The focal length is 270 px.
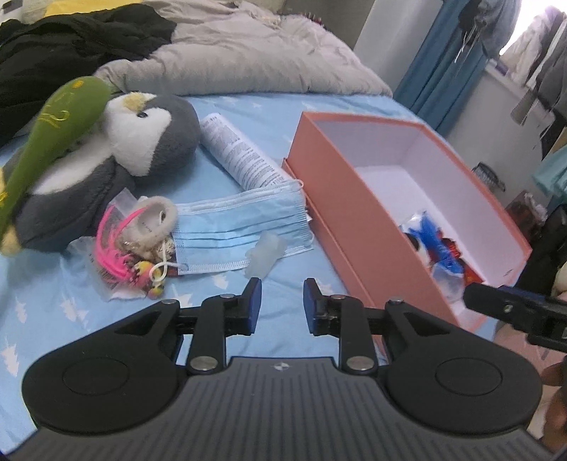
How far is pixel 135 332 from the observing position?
0.075 m

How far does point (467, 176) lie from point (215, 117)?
18.20 inches

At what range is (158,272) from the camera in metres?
0.253

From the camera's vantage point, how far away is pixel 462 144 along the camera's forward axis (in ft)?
6.091

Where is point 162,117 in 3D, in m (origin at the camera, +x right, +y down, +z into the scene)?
(-0.152, -0.133, 0.292)

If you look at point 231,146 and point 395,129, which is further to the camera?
point 395,129

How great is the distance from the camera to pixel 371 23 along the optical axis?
1392 mm

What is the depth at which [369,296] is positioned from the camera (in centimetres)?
28.5

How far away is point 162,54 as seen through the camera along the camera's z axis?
42.7cm

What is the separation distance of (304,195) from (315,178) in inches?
1.10

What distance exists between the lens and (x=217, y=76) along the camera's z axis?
48.6 centimetres

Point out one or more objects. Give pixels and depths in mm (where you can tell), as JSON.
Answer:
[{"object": "grey duvet", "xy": [241, 53], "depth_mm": 499}, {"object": "orange box", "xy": [340, 199], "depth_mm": 307}, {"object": "white tube", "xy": [237, 153], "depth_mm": 362}, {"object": "green plush club", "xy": [53, 131]}, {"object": "grey penguin plush", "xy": [117, 160], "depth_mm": 266}]

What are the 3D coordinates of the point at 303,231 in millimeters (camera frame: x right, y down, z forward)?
(27, 12, 344)

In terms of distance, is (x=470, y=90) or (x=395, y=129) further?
(x=470, y=90)

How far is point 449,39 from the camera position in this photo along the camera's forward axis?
1.469 metres

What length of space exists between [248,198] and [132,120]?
179 mm

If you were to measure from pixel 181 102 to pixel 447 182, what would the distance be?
19.46 inches

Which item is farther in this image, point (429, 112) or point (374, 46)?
point (429, 112)
